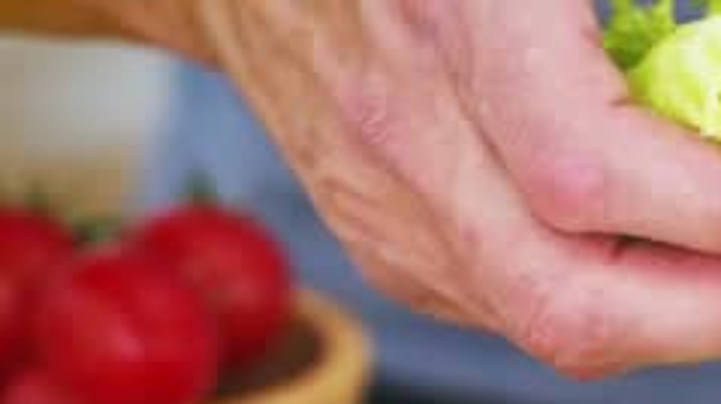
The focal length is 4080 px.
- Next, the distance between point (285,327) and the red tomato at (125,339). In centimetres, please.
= 10.8
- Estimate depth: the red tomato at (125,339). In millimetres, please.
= 1081
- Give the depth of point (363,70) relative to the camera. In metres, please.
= 0.906
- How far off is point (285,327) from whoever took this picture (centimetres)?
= 118.5
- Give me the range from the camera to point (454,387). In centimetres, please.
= 128.4
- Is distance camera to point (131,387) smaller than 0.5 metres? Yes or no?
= no
